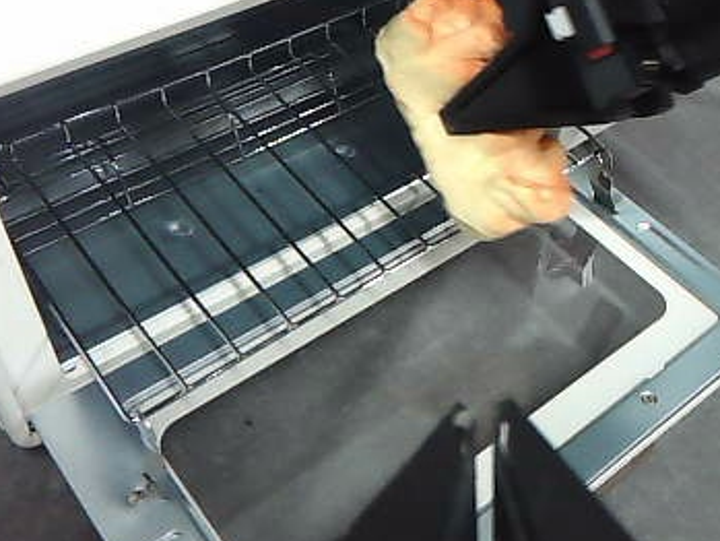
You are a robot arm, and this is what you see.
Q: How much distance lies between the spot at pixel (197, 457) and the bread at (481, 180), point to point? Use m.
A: 0.174
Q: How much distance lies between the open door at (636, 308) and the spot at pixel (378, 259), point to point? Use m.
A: 0.137
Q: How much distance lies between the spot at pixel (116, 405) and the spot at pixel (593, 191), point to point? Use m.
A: 0.251
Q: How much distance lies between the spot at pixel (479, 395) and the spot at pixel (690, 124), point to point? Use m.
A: 0.246
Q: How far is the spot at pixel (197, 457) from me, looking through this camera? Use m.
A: 0.428
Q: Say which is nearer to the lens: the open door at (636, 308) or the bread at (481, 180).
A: bread
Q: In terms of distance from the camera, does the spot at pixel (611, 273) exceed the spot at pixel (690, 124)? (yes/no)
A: no
